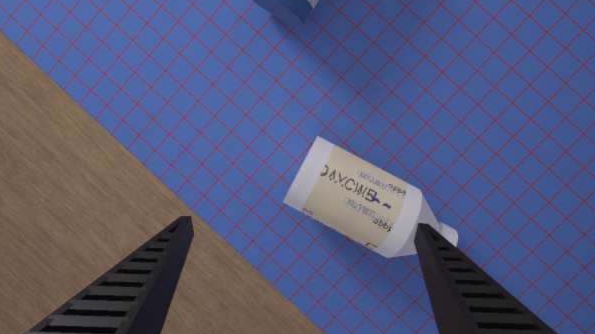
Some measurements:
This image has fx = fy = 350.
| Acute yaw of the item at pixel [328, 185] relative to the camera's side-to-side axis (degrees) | 27 |
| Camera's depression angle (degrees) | 80 |
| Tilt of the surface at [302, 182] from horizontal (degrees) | 6 |
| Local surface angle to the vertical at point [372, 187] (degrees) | 55 |
